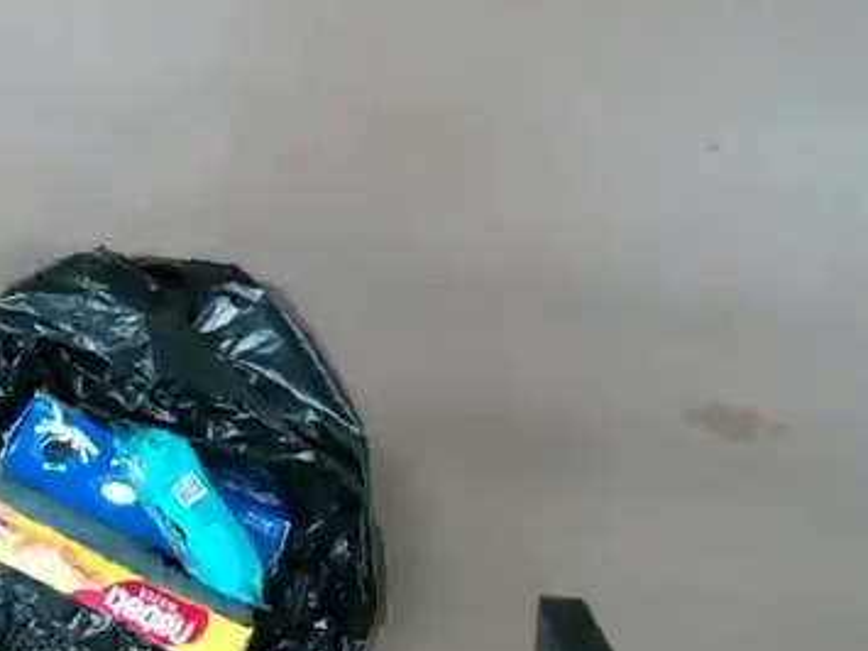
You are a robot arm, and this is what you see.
In which lateral direction, left or right, does the black bag at pixel (187, 346) sit relative to the gripper?
Answer:
left
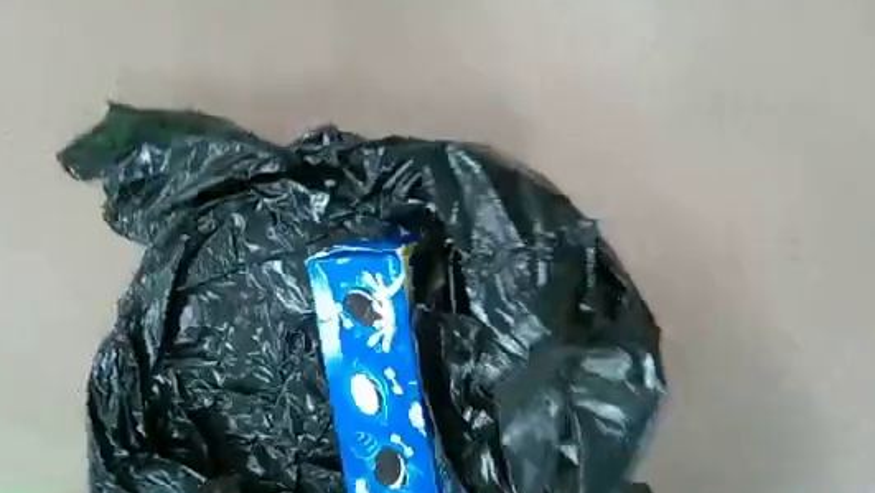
In which lateral direction, left or right, does the black bag at pixel (206, 388) sit relative to the gripper?
Answer:
left
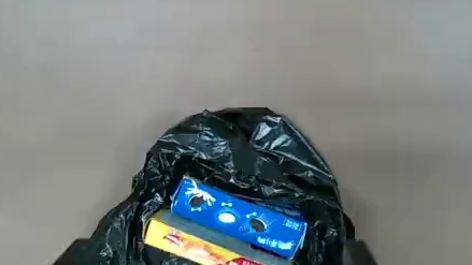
In which lateral direction, left or right, does the blue packet at pixel (277, 232) sit relative to the gripper?
Answer:
right
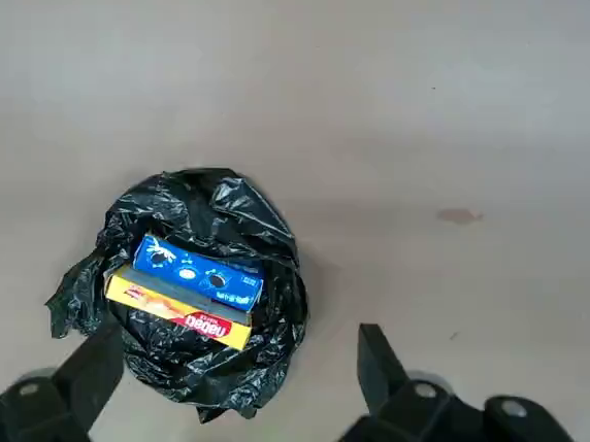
In which lateral direction, left or right, does the black bag at pixel (210, 212) sit relative to the gripper?
Answer:
left
